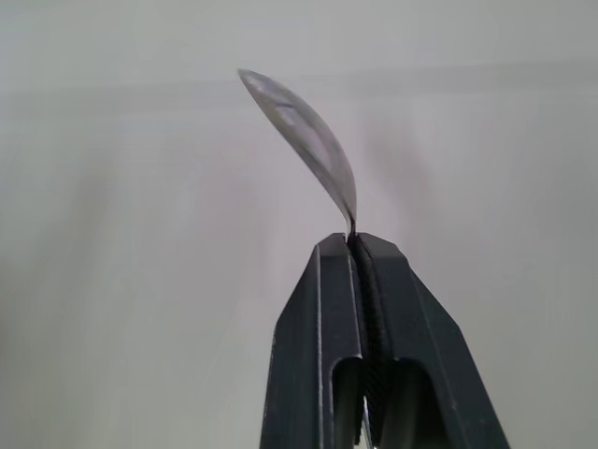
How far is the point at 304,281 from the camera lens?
0.073 m

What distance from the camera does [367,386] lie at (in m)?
0.063

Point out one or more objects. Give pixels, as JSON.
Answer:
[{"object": "metal spoon", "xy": [309, 140]}]

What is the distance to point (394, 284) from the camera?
6.9 cm

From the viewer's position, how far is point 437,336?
0.204 ft

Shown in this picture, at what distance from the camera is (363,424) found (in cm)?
6.9

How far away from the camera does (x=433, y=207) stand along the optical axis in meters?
0.148

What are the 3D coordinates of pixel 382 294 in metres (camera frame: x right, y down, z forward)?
(0.016, 0.013, 0.067)

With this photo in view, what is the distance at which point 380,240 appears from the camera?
83 millimetres

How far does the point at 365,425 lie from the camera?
6.8cm
